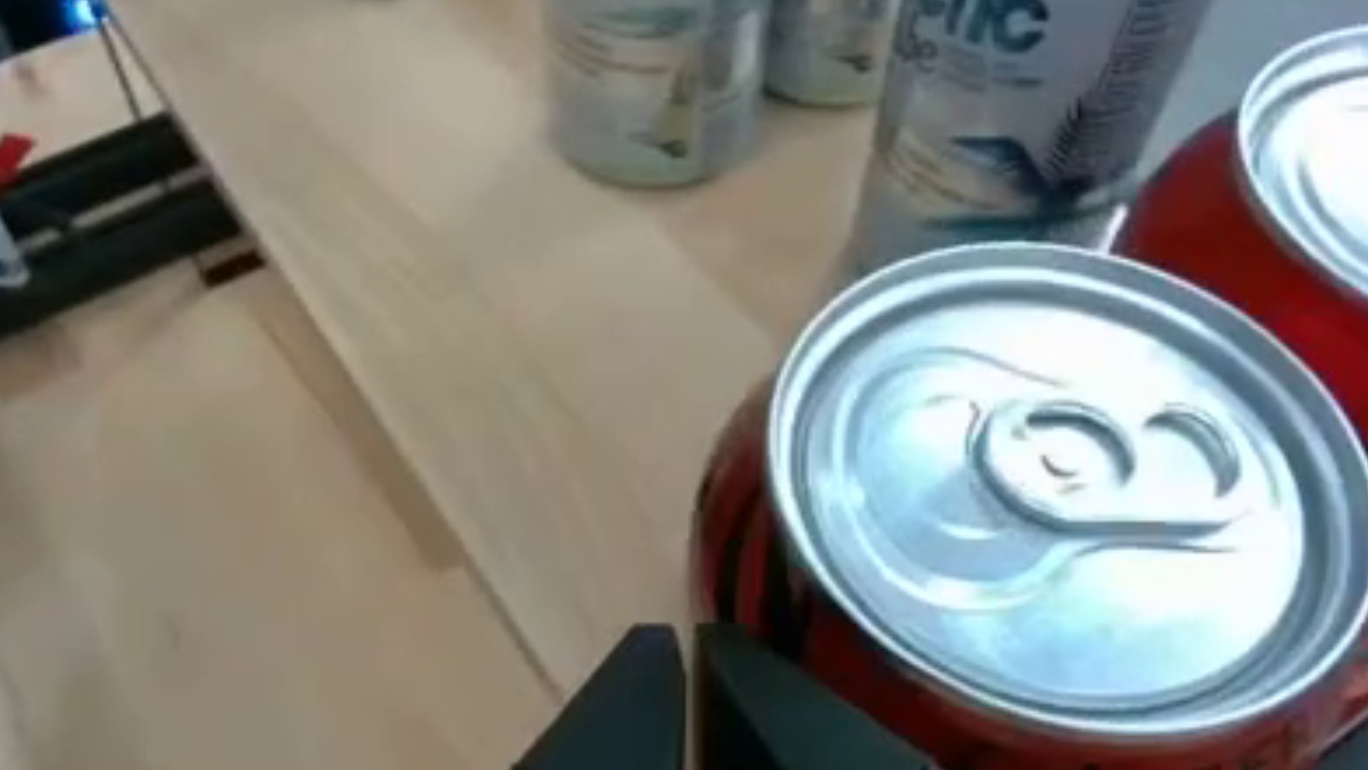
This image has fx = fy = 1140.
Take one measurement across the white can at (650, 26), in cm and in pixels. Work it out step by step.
True span ≈ 5.2 cm
Opposite edges: (547, 26), (764, 26)
Span in the image = 764 - 547 = 217 px
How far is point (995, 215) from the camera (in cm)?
23.5
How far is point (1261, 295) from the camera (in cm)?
12.1
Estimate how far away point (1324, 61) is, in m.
0.134
